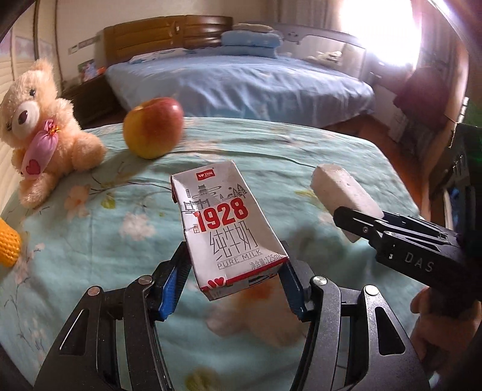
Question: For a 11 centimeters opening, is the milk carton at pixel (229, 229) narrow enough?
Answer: Yes

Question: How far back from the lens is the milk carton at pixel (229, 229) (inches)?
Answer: 3.9 inches

